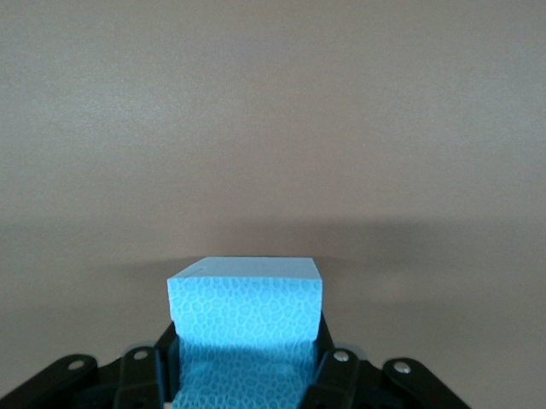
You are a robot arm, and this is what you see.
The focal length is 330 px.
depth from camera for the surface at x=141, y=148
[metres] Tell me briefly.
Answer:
The z-distance from the camera to the surface at x=141, y=148 is 0.190 metres.
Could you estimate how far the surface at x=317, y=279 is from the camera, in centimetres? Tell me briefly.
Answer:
The surface at x=317, y=279 appears at a camera distance of 13.1 centimetres.
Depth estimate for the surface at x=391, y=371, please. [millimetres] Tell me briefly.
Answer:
From where the picture was taken, the surface at x=391, y=371 is about 105 millimetres away.
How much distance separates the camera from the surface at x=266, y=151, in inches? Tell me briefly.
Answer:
In camera coordinates, the surface at x=266, y=151 has a depth of 7.6 inches.
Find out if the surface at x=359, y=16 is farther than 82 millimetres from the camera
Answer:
Yes
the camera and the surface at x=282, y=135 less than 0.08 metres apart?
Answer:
No
